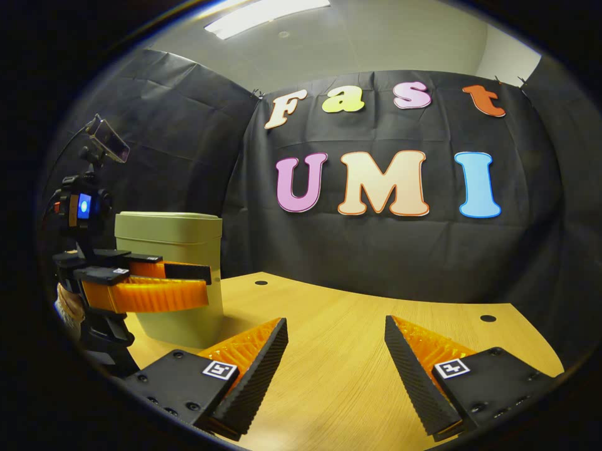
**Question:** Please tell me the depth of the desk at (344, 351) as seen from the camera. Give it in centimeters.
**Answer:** The depth is 31.6 cm.

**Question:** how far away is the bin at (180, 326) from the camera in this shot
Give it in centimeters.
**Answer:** Roughly 27.8 cm from the viewpoint.

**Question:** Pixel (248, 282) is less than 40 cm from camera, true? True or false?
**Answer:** false

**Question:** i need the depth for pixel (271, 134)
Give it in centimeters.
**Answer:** The camera is 109.8 cm from pixel (271, 134).

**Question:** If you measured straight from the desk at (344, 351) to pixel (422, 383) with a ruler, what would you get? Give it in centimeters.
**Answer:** Around 32.9 cm, point to point.

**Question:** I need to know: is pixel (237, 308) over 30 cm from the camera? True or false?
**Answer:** true

